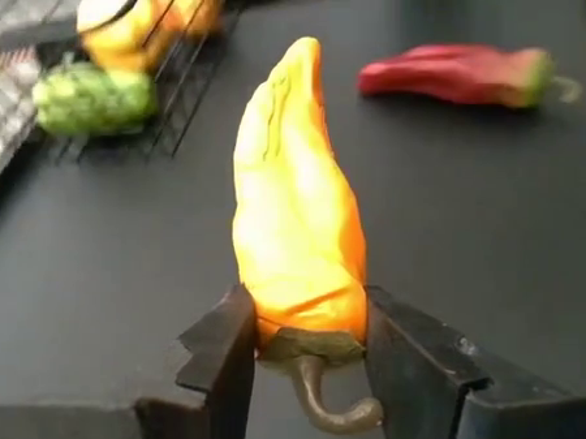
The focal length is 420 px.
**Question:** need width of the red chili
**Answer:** The red chili has a width of 3.6cm.

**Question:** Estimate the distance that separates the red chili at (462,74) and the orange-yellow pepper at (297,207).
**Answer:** The distance of the red chili from the orange-yellow pepper is about 22.1cm.

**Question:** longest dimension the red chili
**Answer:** Measured along its longest side, the red chili is about 11.9cm.

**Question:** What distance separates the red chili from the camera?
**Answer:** The estimated depth of the red chili from the camera is 27.2cm.

